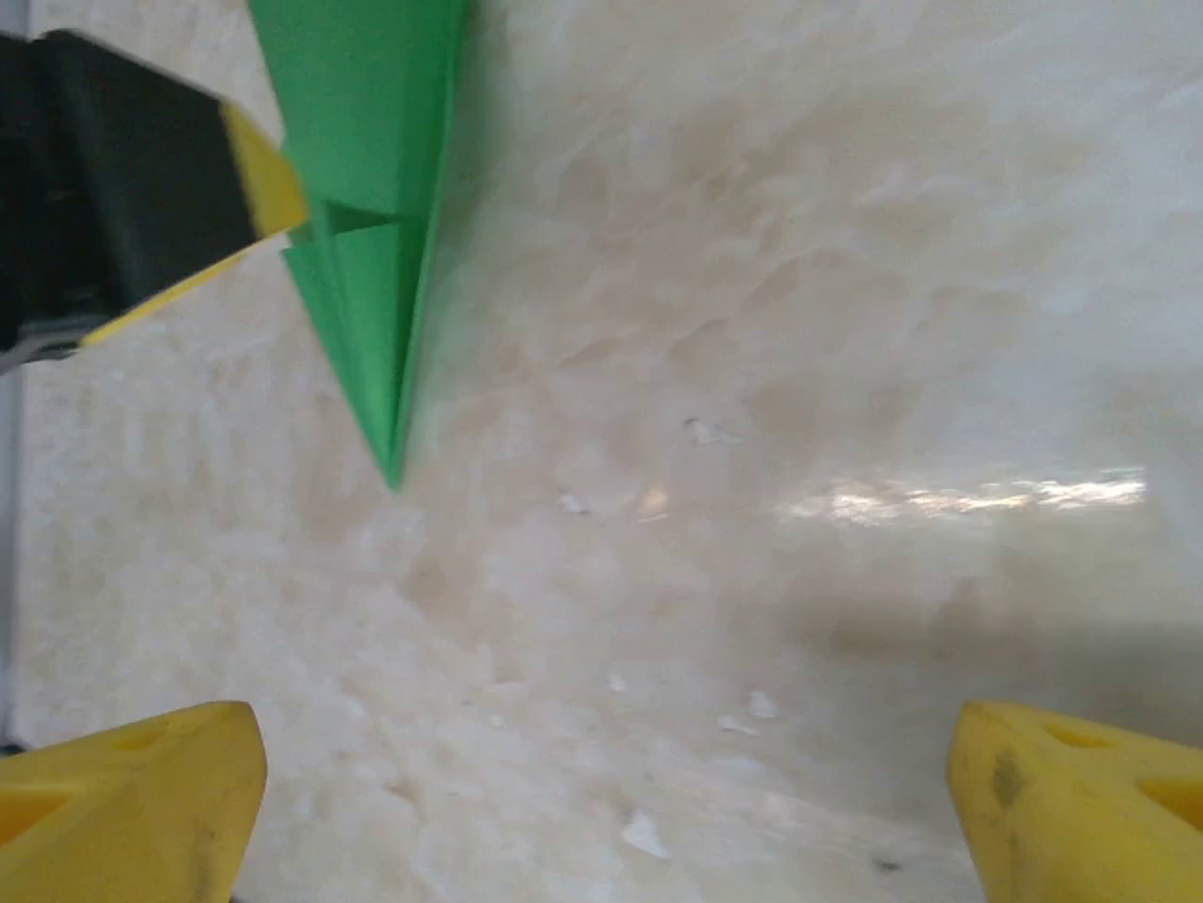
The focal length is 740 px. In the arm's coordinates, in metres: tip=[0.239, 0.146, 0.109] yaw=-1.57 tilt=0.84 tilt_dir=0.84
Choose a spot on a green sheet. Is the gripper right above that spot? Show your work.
Green sheet: pixel (361, 70)
Spot straight below the gripper: (882, 634)
Gap right in the picture ≈ -0.156 m
Gap up in the picture ≈ 0.179 m
Picture right, in the arm's axes = (cos(yaw), sin(yaw)) = (cos(-1.57), sin(-1.57)) = (0.001, -1.000)
Picture up, in the arm's axes = (-sin(yaw), cos(yaw)) = (1.000, 0.001)
Move = gap right × picture right + gap up × picture up = -0.156 × (0.001, -1.000) + 0.179 × (1.000, 0.001) = (0.179, 0.156) m
New position = tip + move = (0.239, 0.146) + (0.179, 0.156) = (0.418, 0.302) m
Distance to move = √(0.179² + 0.156²) = 0.237 m
Lined up (within 0.02 m)? 0.237 ≥ 0.02, so no
